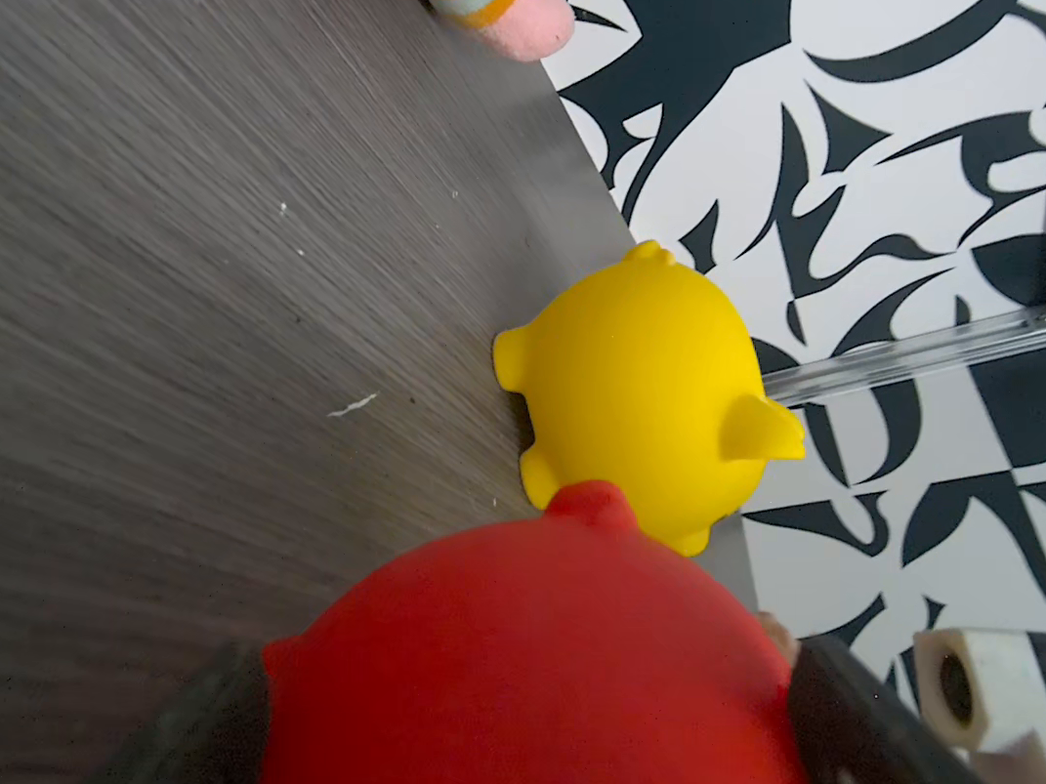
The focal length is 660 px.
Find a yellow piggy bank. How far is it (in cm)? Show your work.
Pixel: (629, 365)
Edge pixels: (524, 487), (752, 347)
Span in pixels = sqrt((752 - 524)^2 + (487 - 347)^2) = 268 px
Physical span: about 10.8 cm
Distance = focal length * physical span / span in pixels = 660 * 10.8 / 268 = 26.6 cm
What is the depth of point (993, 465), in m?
0.75
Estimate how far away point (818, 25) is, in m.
0.52
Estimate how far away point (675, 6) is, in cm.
50.1
